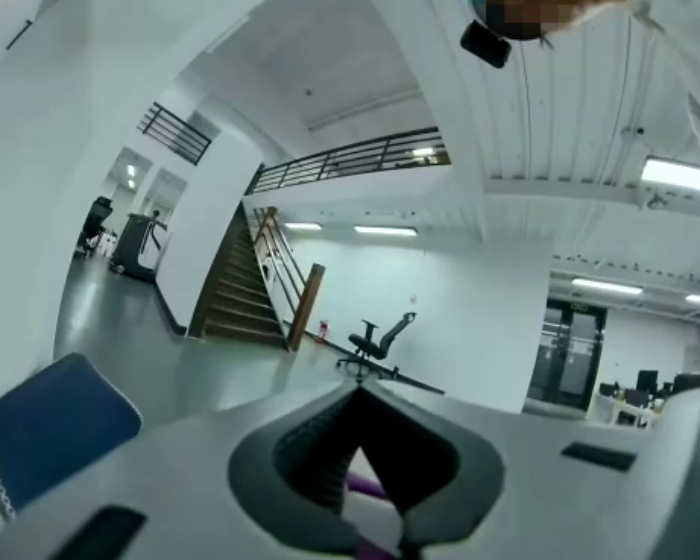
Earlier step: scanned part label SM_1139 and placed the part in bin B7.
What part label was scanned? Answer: The scanned part label was SM_1139.
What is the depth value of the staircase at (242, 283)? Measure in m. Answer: The staircase at (242, 283) sits about 3.20m away.
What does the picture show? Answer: It shows a wide-angle, tilted view of a bright indoor workspace with stairs, an upper level with railings, and a dark gripper in the foreground.
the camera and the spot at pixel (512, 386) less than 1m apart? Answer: Nope
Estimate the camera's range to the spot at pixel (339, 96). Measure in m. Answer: The depth is 4.75m.
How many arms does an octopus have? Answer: An octopus has eight arms.
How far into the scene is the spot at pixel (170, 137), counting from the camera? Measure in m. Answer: It's about 4.05m away.
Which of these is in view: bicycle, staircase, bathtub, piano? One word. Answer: Staircase
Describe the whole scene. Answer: A fisheye view shows a white-walled office space with a staircase leading towards an upper level with dark railings. A black office chair stands near the wall, and there are dark-framed glass doors and cluttered desks on the right. The dark gripper fills the bottom centre, with a dark blue object at the lower left.
